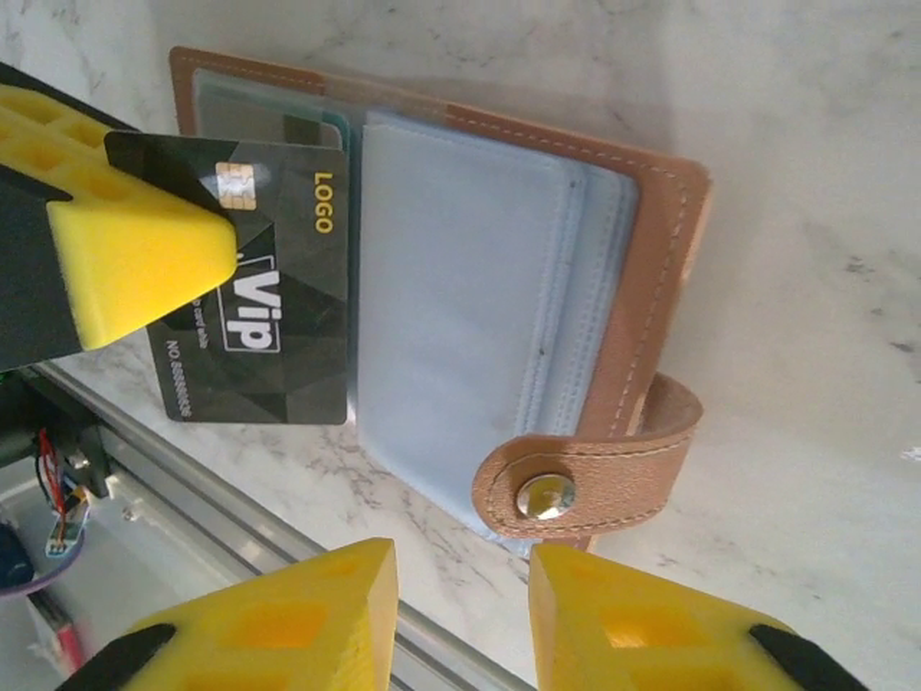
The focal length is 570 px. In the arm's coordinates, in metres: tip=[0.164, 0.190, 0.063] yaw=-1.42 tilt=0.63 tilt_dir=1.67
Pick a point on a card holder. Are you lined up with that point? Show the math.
Card holder: pixel (528, 248)
Spot straight below the gripper: (601, 430)
Error right in the image ≈ -0.011 m
Error up in the image ≈ 0.045 m
Image right, in the arm's axes = (cos(yaw), sin(yaw)) = (cos(-1.42), sin(-1.42)) = (0.150, -0.989)
Image up, in the arm's axes = (-sin(yaw), cos(yaw)) = (0.989, 0.150)
Move = error right × image right + error up × image up = -0.011 × (0.150, -0.989) + 0.045 × (0.989, 0.150) = (0.043, 0.018) m
New position = tip + move = (0.164, 0.190) + (0.043, 0.018) = (0.207, 0.208) m
Distance to move = √(0.043² + 0.018²) = 0.047 m
Lined up (within 0.02 m)? 0.047 ≥ 0.02, so no
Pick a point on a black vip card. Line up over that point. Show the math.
Black vip card: pixel (253, 351)
Spot straight below the gripper: (601, 430)
Error right in the image ≈ -0.092 m
Error up in the image ≈ 0.007 m
Image right, in the arm's axes = (cos(yaw), sin(yaw)) = (cos(-1.42), sin(-1.42)) = (0.150, -0.989)
Image up, in the arm's axes = (-sin(yaw), cos(yaw)) = (0.989, 0.150)
Move = error right × image right + error up × image up = -0.092 × (0.150, -0.989) + 0.007 × (0.989, 0.150) = (-0.007, 0.092) m
New position = tip + move = (0.164, 0.190) + (-0.007, 0.092) = (0.157, 0.282) m
Distance to move = √((-0.007)² + 0.092²) = 0.092 m
Lined up already (within 0.02 m)? 0.092 ≥ 0.02, so no
